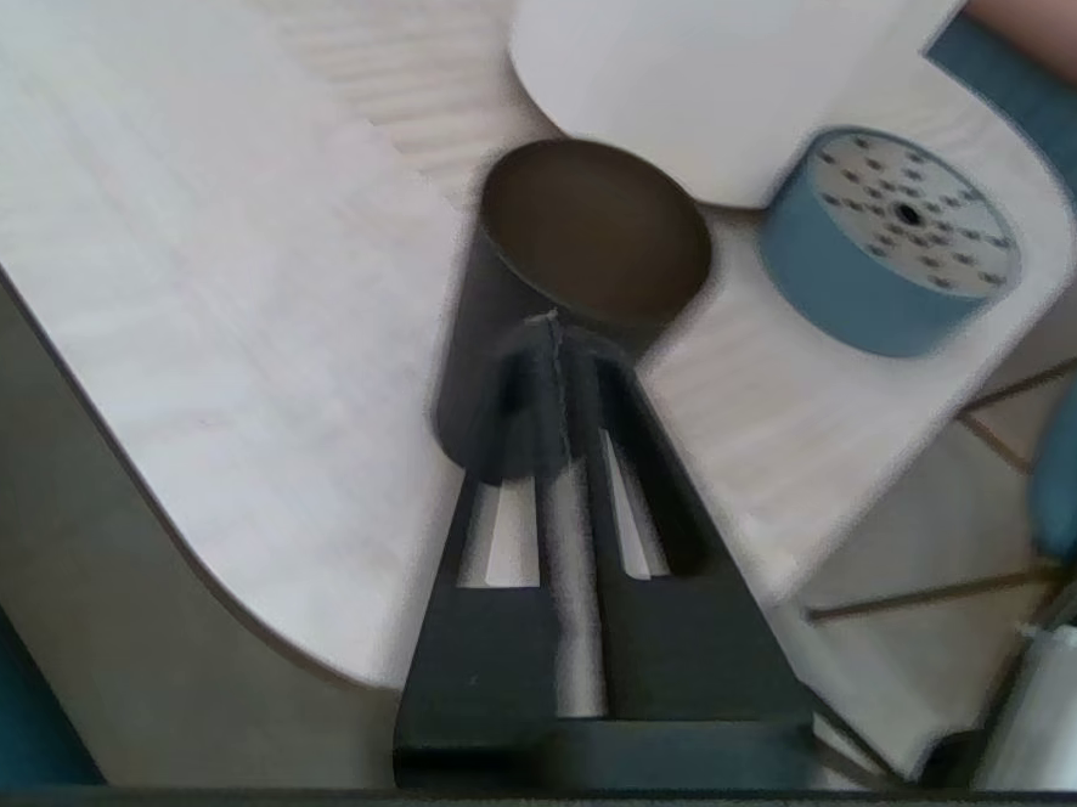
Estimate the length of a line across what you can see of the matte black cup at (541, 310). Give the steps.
Real size ≈ 6.5 cm
Edges: (460, 291), (657, 339)
Size in the image = √((657 - 460)² + (339 - 291)²) = 203 px
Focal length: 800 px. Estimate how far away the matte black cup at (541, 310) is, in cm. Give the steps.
Depth = focal length · real size / size in the image = 800 · 6.5 / 203 = 25.6 cm
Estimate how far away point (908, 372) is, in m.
0.417
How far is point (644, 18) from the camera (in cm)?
37.4
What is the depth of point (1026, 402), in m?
1.528
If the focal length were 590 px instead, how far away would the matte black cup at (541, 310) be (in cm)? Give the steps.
Depth = focal length · real size / size in the image = 590 · 6.5 / 203 = 18.9 cm
